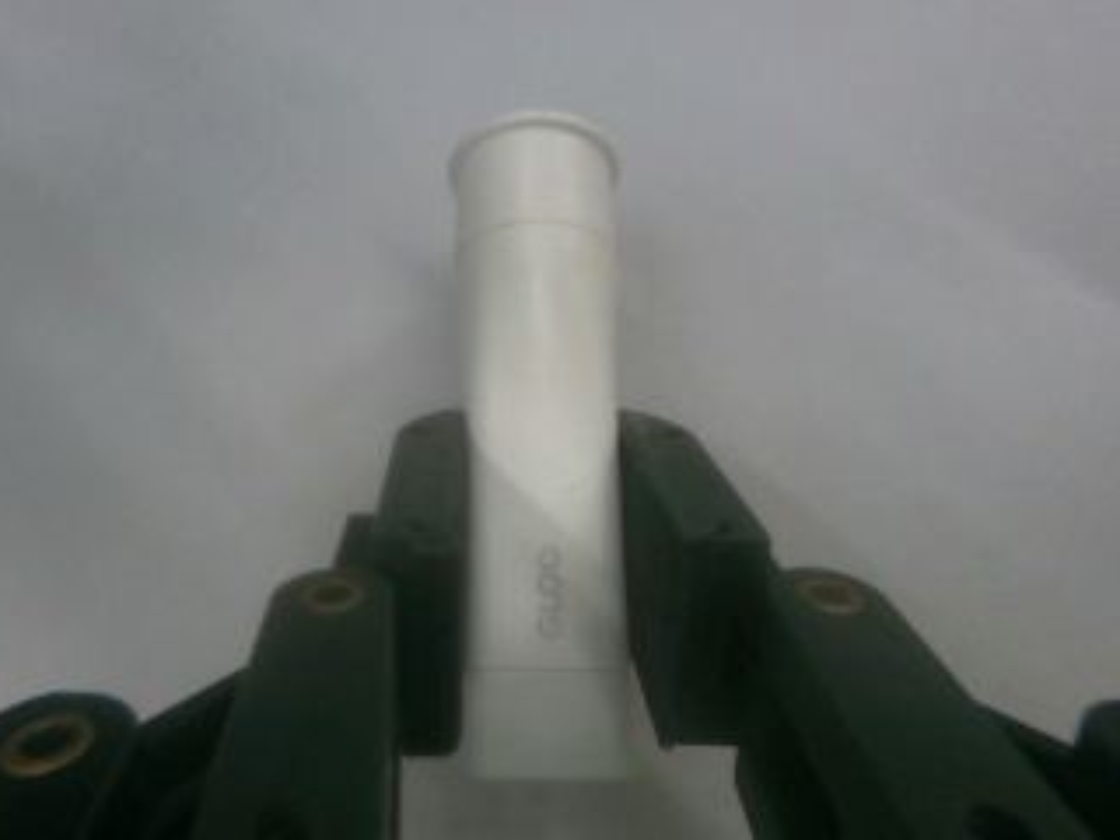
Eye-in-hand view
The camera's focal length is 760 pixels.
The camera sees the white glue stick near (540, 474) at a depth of 8 cm.
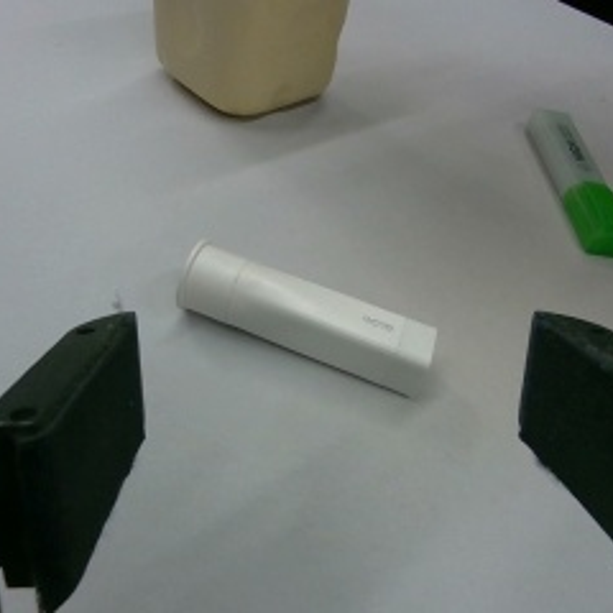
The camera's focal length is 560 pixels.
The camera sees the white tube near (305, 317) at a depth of 19 cm.
